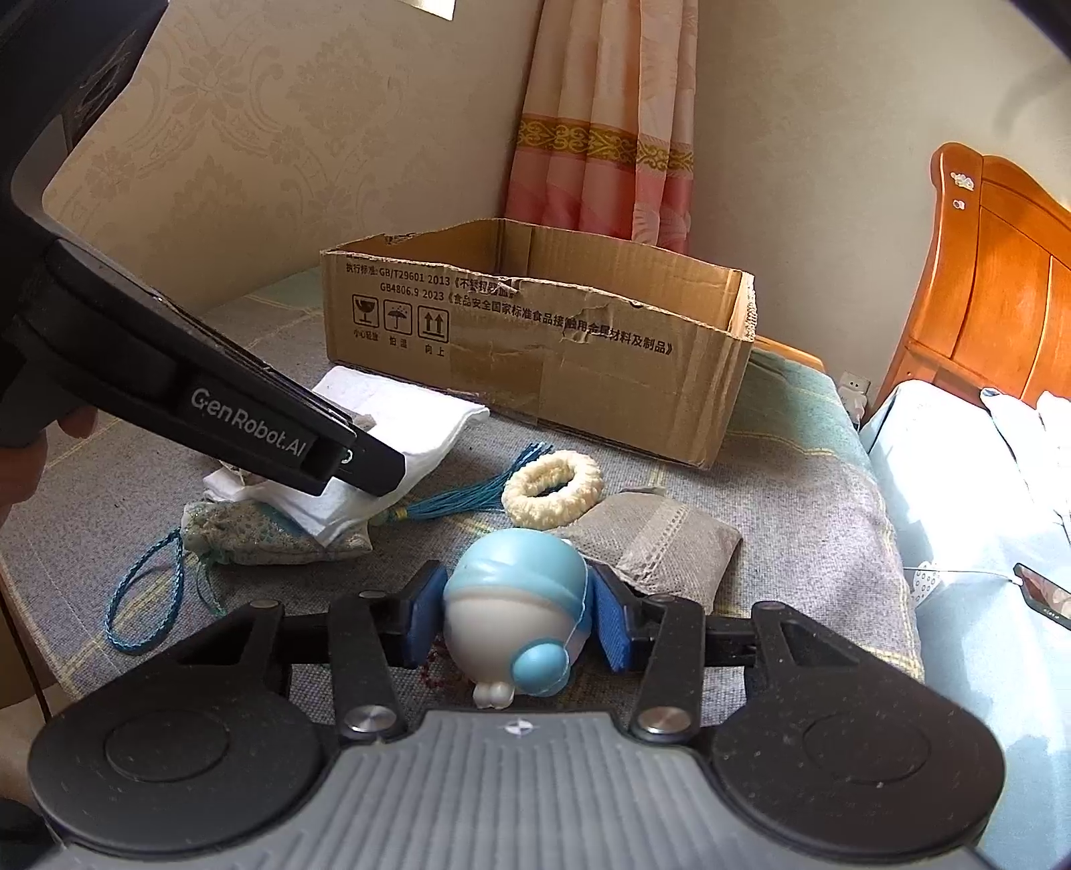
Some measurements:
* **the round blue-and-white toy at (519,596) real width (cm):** 4.1
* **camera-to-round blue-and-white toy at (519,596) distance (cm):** 12.6
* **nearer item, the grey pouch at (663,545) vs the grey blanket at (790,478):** grey pouch
